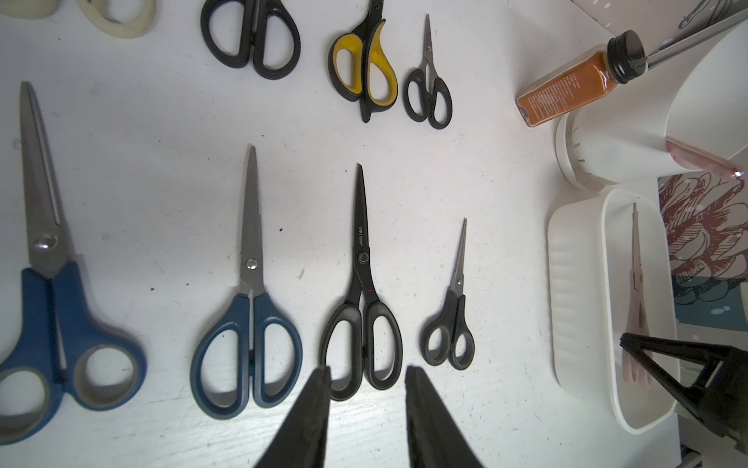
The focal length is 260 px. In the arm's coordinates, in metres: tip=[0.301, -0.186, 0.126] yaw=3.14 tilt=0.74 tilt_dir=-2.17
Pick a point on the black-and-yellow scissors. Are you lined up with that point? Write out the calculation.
Black-and-yellow scissors: pixel (359, 41)
Spot straight below the gripper: (300, 318)
Gap right in the picture ~ 0.043 m
Gap up in the picture ~ 0.219 m
Picture right, in the arm's axes = (cos(yaw), sin(yaw)) = (cos(3.14), sin(3.14)) = (-1.000, 0.002)
Picture up, in the arm's axes = (-sin(yaw), cos(yaw)) = (-0.002, -1.000)
Move = gap right * picture right + gap up * picture up = 0.043 * (-1.000, 0.002) + 0.219 * (-0.002, -1.000) = (-0.043, -0.219) m
Target = tip + move = (0.301, -0.186) + (-0.043, -0.219) = (0.258, -0.405) m
Length of the move = sqrt((-0.043)**2 + (-0.219)**2) = 0.223 m
Lined up (within 0.02 m)? 0.223 >= 0.02, so no
